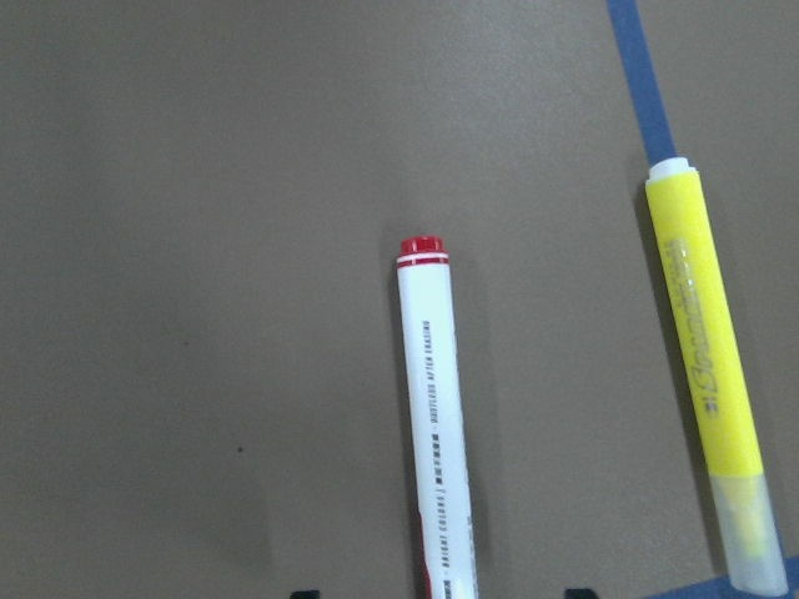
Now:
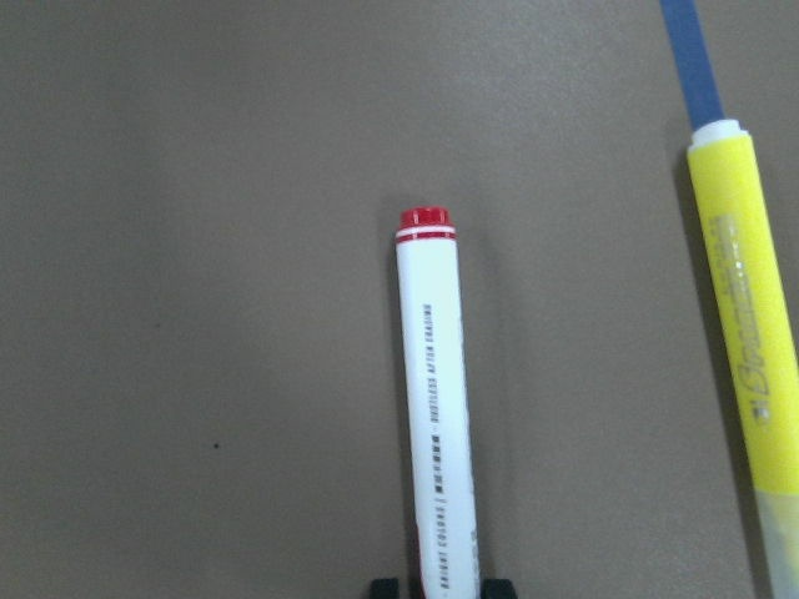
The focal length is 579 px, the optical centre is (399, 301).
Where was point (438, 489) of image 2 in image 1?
[438, 481]
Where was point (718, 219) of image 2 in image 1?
[672, 242]
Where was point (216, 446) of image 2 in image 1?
[240, 450]
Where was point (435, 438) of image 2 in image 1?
[434, 436]
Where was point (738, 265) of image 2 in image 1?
[689, 281]
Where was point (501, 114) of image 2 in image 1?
[485, 152]
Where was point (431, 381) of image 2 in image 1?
[430, 387]
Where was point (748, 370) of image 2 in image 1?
[700, 371]
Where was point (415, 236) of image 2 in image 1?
[413, 262]
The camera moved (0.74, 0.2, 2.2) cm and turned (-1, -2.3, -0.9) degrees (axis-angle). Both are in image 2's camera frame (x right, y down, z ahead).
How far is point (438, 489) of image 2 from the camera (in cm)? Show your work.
In image 1: (438, 481)
Lens distortion: small
Corrected for the turn = (438, 481) rotated by (1, 2.3, 0.9) degrees = (458, 471)
Shift in x = 458 − 438 = 20 px
Pixels from centre = 458 − 399 = 59 px
Depth = (focal length × move right − pixels from centre × move ahead) / shift = (579 × 0.74 − 59 × 2.2) / 20 = (428.46 − 129.8) / 20 = 298.66 / 20 = 14.9 cm
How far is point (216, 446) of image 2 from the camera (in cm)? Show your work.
In image 1: (240, 450)
Lens distortion: small
Corrected for the turn = (240, 450) rotated by (1, 2.3, 0.9) degrees = (263, 436)
Shift in x = 263 − 216 = 47 px
Pixels from centre = 263 − 399 = -136 px
Depth = (focal length × move right − pixels from centre × move ahead) / shift = (579 × 0.74 − (-136) × 2.2) / 47 = (428.46 − (-299.2)) / 47 = 727.66 / 47 = 15.5 cm
